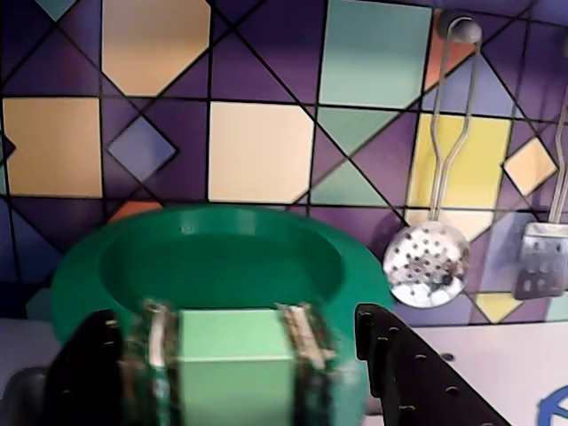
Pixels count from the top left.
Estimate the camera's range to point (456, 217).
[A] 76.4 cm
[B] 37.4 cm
B
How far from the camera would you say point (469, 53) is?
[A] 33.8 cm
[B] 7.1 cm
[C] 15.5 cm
A
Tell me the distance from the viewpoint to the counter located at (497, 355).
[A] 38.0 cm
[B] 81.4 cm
A
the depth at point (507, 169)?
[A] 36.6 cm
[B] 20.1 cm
A
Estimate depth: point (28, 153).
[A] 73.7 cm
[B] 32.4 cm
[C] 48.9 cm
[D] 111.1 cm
B
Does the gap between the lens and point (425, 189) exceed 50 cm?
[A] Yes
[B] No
B
